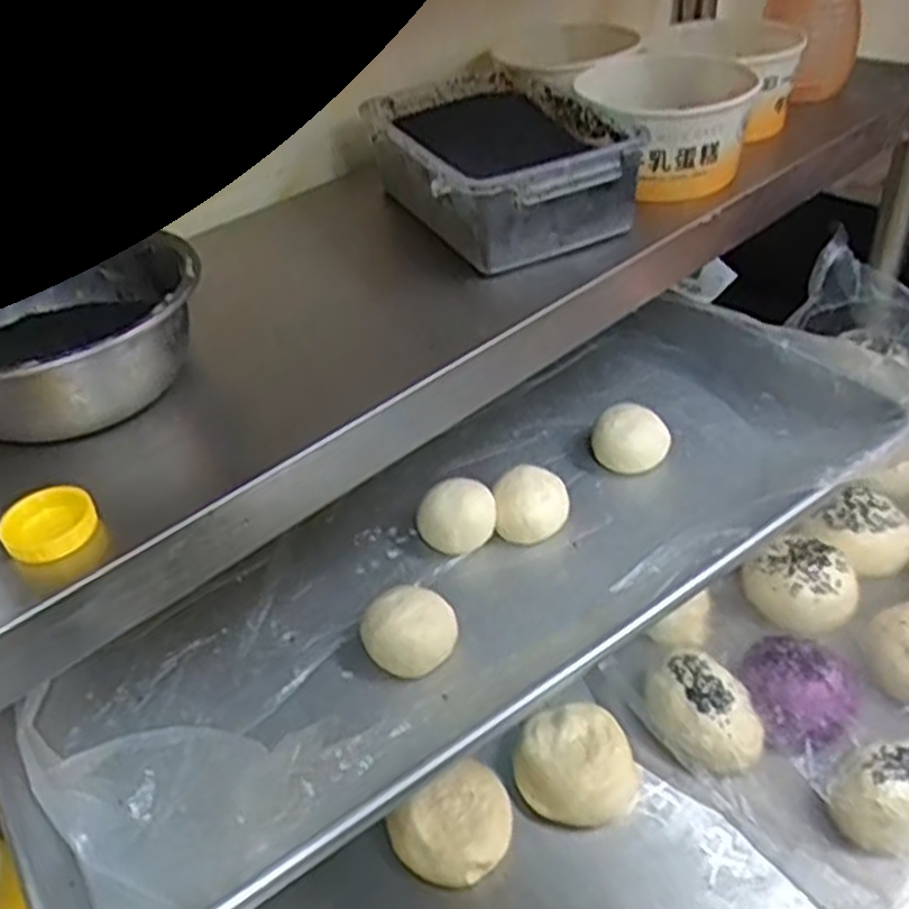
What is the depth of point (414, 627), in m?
0.489
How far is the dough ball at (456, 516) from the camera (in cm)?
57.4
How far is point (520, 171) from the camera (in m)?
0.588
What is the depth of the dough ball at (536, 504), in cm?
58.6
